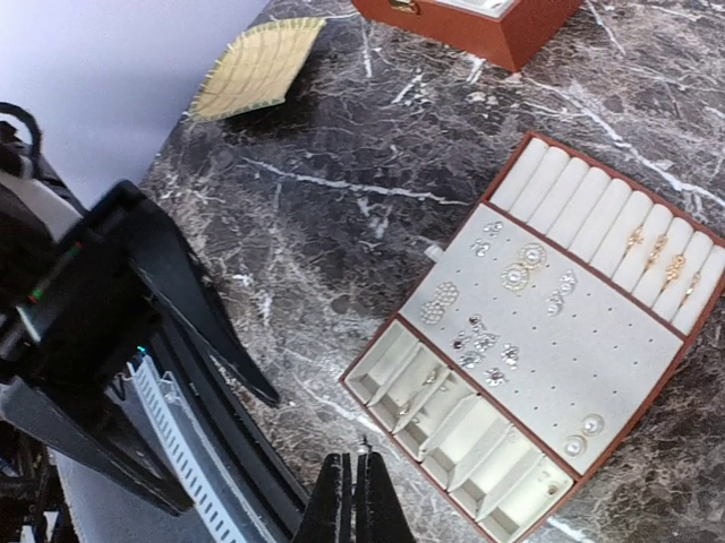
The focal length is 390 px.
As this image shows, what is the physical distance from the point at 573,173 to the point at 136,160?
68.3 centimetres

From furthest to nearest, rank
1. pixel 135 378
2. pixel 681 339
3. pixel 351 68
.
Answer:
pixel 135 378 > pixel 351 68 > pixel 681 339

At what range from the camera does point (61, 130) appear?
1.629ft

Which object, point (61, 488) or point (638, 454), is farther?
point (61, 488)

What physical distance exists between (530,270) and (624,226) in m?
0.063

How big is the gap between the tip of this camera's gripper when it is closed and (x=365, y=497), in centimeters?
2.2

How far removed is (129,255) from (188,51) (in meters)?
0.626

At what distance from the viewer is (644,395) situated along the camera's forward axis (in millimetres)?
152

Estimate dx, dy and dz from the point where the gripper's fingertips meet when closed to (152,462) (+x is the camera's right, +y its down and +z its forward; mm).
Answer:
(-79, 23, 33)

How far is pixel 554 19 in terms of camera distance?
24.5 centimetres

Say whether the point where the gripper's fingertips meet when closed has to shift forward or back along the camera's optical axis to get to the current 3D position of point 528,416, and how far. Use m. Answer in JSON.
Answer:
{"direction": "forward", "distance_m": 0.090}

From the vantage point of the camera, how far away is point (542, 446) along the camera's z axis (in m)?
0.174

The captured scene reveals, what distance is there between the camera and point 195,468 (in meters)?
0.328

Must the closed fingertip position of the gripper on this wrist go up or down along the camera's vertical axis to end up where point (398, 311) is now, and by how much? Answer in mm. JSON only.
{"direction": "up", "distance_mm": 27}

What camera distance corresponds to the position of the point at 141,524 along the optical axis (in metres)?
0.355

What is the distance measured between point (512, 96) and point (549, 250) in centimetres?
14.1

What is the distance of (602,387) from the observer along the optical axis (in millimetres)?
166

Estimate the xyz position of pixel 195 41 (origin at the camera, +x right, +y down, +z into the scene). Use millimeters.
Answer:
(-278, -410, 567)

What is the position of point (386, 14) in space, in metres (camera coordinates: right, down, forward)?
(0.037, -0.272, 0.346)

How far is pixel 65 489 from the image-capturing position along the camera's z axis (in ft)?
1.625

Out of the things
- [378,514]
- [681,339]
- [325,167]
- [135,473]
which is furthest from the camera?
[325,167]

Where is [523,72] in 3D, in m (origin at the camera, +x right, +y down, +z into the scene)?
(0.139, -0.162, 0.265)

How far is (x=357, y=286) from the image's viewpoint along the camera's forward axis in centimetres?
29.4

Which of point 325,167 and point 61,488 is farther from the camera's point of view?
point 61,488

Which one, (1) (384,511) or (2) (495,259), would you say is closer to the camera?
(1) (384,511)

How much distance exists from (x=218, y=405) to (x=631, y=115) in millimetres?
420

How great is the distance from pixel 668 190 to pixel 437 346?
0.597 feet
